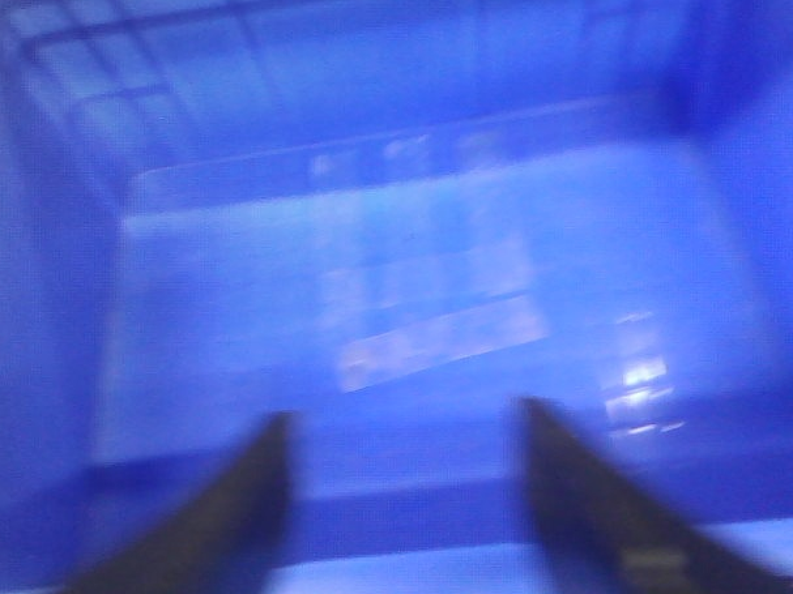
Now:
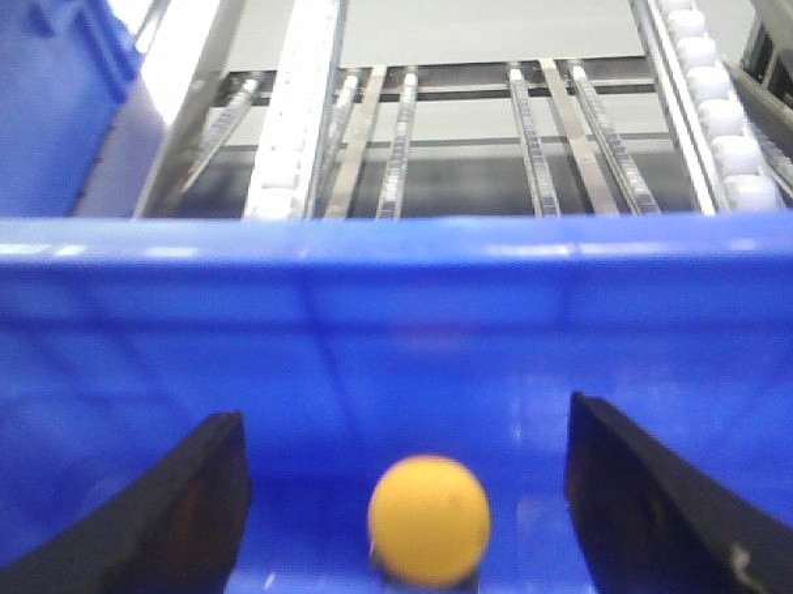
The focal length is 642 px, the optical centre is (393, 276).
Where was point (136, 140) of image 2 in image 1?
out of view
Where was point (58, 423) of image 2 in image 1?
[109, 119]
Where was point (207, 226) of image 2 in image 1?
out of view
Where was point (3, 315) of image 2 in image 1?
[74, 26]
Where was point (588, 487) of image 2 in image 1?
on the gripper
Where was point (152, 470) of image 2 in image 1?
on the gripper
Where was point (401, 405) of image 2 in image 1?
[299, 71]
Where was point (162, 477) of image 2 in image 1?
on the gripper
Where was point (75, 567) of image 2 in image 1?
on the gripper
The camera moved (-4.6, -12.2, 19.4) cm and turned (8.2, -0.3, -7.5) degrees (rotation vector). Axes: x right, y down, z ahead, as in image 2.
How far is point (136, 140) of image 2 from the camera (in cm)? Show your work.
Same point in image 1: out of view, so can't triangulate
Estimated depth ≈ 43.0 cm
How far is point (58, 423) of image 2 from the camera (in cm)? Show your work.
Same point in image 1: (109, 119)
Lens distortion: small
Without the rotation = (109, 119) rotated by (-8.2, 0.3, 7.5) degrees = (137, 180)
Disparity in y = 180 − 423 = -243 px
Pixels from centre = 180 − 276 = -96 px
Depth = (focal length × move down − pixels from centre × move ahead) / disparity = (642 × (-12.2) − (-96) × 19.4) / (-243) = (-7832.4 − (-1862.4)) / (-243) = -5970 / (-243) = 24.6 cm
